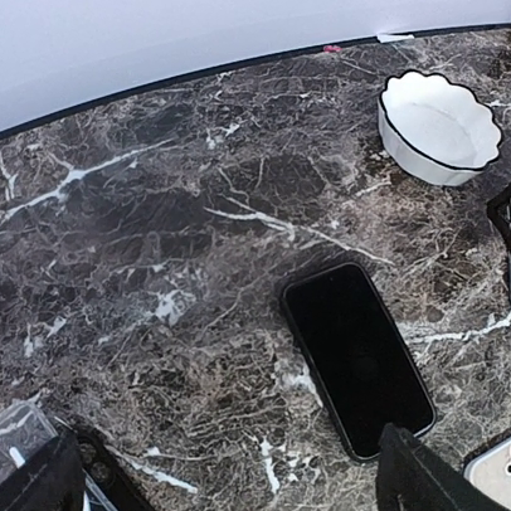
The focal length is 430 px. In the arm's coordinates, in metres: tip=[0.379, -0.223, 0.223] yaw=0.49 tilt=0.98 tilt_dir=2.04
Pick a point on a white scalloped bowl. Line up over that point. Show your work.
White scalloped bowl: pixel (442, 135)
Where the gripper would land: (222, 469)
Gap right in the image ~ 0.239 m
Gap up in the image ~ 0.302 m
Image right, in the arm's axes = (cos(yaw), sin(yaw)) = (cos(0.49), sin(0.49)) = (0.882, 0.471)
Image up, in the arm's axes = (-sin(yaw), cos(yaw)) = (-0.471, 0.882)
Move = gap right * image right + gap up * image up = 0.239 * (0.882, 0.471) + 0.302 * (-0.471, 0.882) = (0.069, 0.379) m
Target = tip + move = (0.379, -0.223) + (0.069, 0.379) = (0.448, 0.156) m
Length of the move = sqrt(0.069**2 + 0.379**2) = 0.385 m
Lined up before moving (within 0.02 m)? 0.385 >= 0.02, so no
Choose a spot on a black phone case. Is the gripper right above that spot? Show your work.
Black phone case: pixel (350, 263)
Where the gripper would land: (222, 469)
Gap right in the image ~ 0.105 m
Gap up in the image ~ 0.152 m
Image right, in the arm's axes = (cos(yaw), sin(yaw)) = (cos(0.49), sin(0.49)) = (0.882, 0.471)
Image up, in the arm's axes = (-sin(yaw), cos(yaw)) = (-0.471, 0.882)
Move = gap right * image right + gap up * image up = 0.105 * (0.882, 0.471) + 0.152 * (-0.471, 0.882) = (0.021, 0.184) m
Target = tip + move = (0.379, -0.223) + (0.021, 0.184) = (0.400, -0.039) m
Length of the move = sqrt(0.021**2 + 0.184**2) = 0.185 m
Lined up (within 0.02 m)? 0.185 >= 0.02, so no
